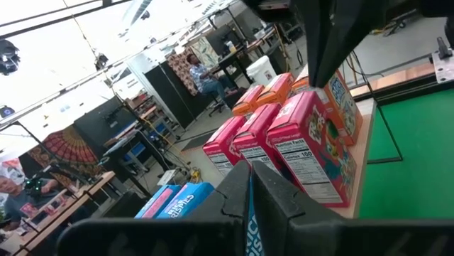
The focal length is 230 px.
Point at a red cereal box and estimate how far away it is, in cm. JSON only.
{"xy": [303, 134], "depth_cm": 22.6}
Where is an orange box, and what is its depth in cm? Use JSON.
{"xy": [274, 93], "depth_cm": 35.4}
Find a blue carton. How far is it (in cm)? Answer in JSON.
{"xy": [193, 194], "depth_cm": 22.6}
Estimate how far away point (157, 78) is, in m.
5.267
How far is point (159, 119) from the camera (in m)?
5.164
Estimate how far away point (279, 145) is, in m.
0.249
